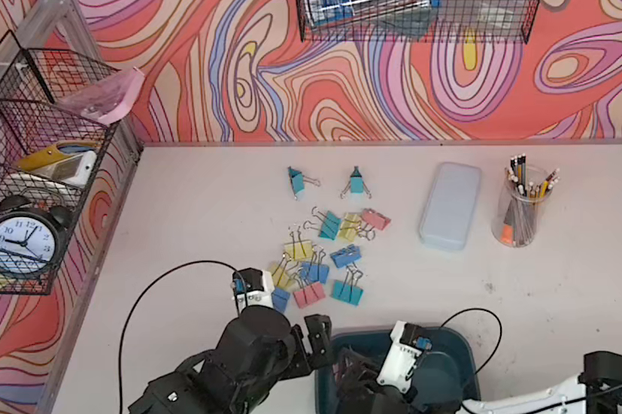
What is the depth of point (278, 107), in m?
1.191
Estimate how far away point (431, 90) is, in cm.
116.8
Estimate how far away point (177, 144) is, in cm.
125.5
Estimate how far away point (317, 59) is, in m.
1.104
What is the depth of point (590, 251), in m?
1.053
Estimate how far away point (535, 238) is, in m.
1.055
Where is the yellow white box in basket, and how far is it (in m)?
(74, 164), 0.752 m
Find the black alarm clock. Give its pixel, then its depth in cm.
(22, 243), 68.6 cm
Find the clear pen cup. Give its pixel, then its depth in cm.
(524, 191), 93.3 cm
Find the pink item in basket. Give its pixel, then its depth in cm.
(107, 100), 78.6 cm
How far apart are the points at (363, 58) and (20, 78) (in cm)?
59.0
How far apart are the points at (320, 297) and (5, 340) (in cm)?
48.9
